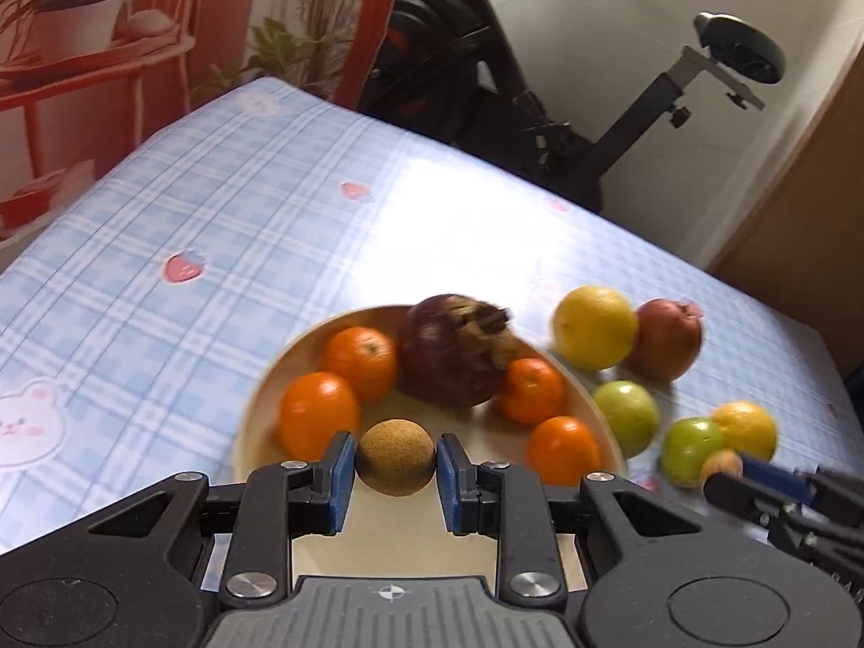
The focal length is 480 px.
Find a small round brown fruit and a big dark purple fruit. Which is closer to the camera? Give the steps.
Small round brown fruit: pixel (395, 456), depth: about 13.9 cm
Big dark purple fruit: pixel (453, 354), depth: about 22.2 cm
Compare the depths: 13.9 < 22.2
Answer: small round brown fruit
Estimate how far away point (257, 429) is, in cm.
19.6
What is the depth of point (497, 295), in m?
0.341
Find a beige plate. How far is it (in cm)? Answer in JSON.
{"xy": [262, 410], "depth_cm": 20.3}
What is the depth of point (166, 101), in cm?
69.8
